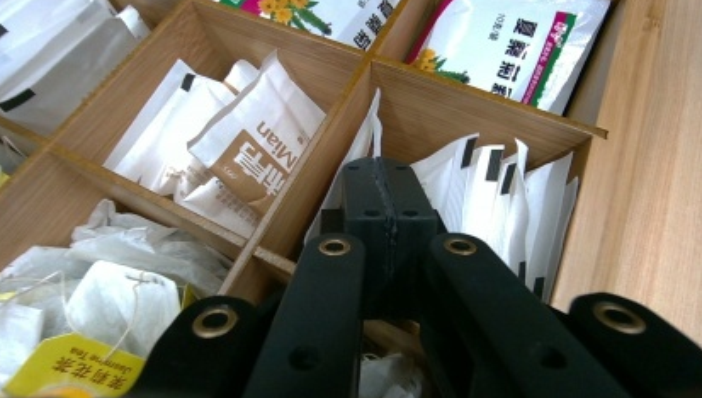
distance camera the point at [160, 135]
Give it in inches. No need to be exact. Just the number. 5
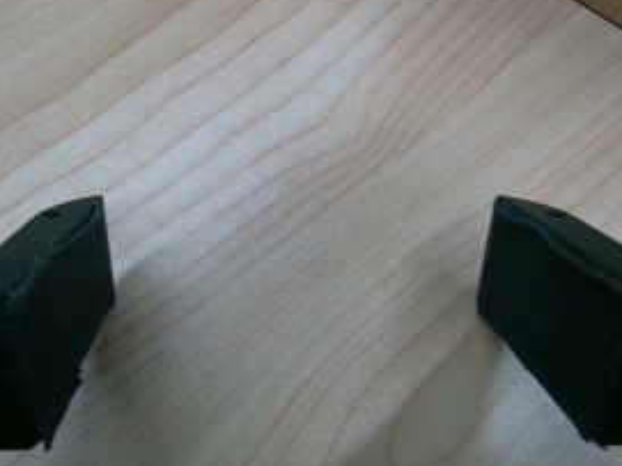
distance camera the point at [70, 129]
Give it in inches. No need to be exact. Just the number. 4
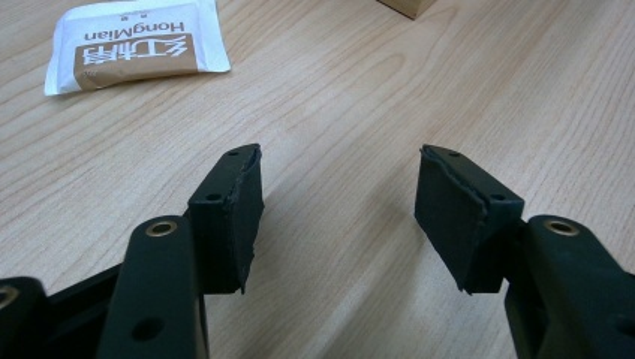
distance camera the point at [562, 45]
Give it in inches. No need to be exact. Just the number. 6
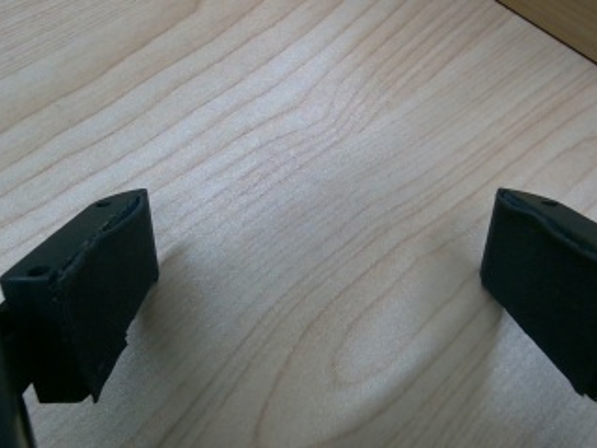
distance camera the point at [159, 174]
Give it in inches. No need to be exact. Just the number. 4
